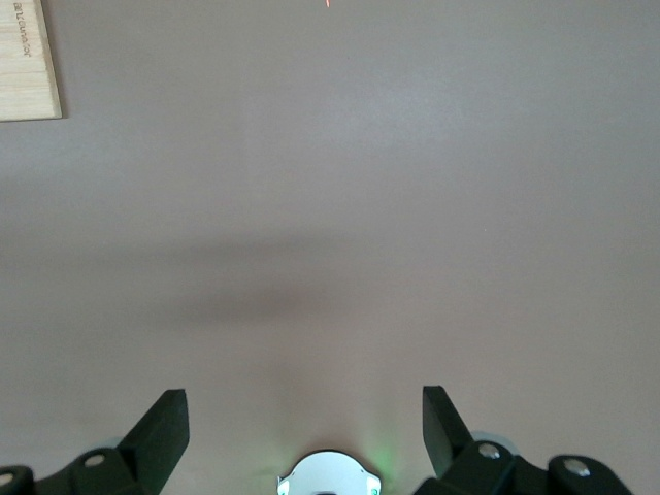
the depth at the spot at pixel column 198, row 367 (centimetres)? about 69.4 centimetres
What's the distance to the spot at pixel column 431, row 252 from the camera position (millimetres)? about 643 millimetres
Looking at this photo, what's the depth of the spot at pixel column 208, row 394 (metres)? about 0.704 metres
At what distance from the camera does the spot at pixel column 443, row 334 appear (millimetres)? about 672 millimetres
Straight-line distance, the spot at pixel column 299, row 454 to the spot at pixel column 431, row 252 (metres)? about 0.439 metres
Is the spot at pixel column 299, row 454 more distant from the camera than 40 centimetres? yes
